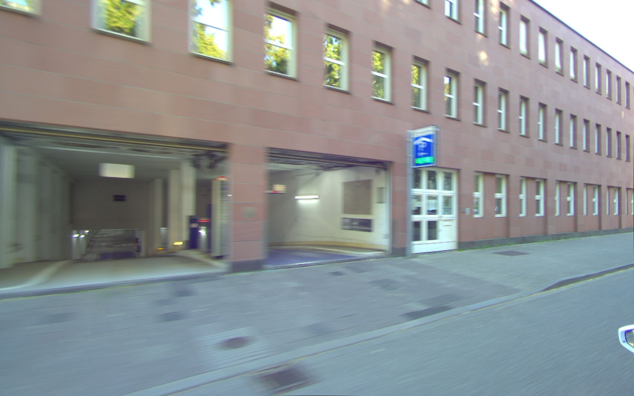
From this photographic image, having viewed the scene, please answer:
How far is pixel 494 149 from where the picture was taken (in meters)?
11.7

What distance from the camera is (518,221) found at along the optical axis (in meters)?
12.8

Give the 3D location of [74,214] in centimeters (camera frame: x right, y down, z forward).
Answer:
(-1659, 91, 2202)

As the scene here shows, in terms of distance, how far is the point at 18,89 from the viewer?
4692 mm

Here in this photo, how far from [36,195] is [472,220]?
1521 centimetres

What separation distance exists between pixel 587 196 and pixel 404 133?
13.6m

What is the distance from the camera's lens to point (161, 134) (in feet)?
19.1

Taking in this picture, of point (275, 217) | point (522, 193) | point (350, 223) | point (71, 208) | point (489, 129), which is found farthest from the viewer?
point (71, 208)

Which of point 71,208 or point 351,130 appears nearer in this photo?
point 351,130

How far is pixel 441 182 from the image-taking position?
10.6m

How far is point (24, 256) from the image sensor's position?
933 centimetres

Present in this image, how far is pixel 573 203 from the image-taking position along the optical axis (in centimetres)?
1544

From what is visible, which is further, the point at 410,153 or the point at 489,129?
the point at 489,129

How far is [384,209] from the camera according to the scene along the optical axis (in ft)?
30.6

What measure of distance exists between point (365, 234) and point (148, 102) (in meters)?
6.75

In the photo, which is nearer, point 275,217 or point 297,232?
point 297,232

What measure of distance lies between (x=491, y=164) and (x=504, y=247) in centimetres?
287

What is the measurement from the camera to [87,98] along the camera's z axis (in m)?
5.16

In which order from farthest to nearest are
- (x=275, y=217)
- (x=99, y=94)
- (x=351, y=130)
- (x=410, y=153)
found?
(x=275, y=217) → (x=410, y=153) → (x=351, y=130) → (x=99, y=94)

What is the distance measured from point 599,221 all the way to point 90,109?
871 inches

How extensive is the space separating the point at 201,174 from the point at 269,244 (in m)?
6.57

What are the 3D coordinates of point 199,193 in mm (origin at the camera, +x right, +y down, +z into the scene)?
(-9729, -534, 26468)

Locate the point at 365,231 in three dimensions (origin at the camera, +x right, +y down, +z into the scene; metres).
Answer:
(1.41, 0.92, 10.02)
